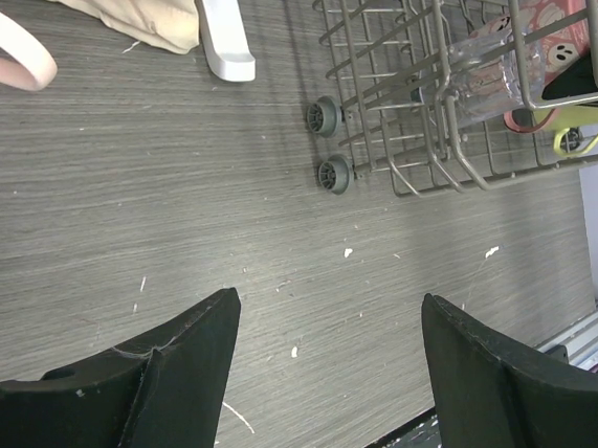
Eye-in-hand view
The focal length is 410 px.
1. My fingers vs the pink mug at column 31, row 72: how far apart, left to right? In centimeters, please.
14.6 centimetres to the left.
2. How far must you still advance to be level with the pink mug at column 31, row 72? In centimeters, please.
Roughly 11.1 centimetres.
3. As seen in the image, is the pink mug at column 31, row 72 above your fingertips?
Yes.
